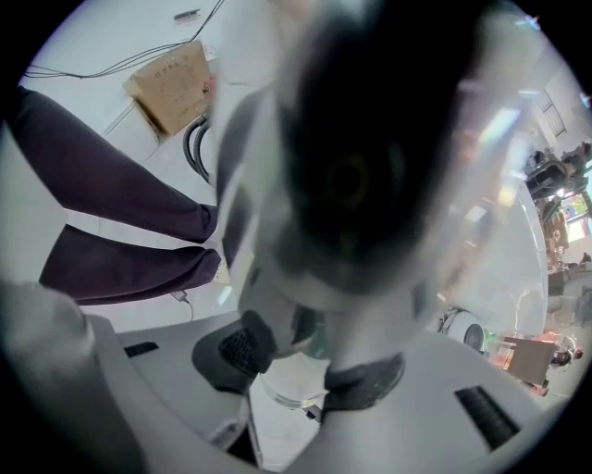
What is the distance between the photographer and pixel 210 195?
2.293 feet
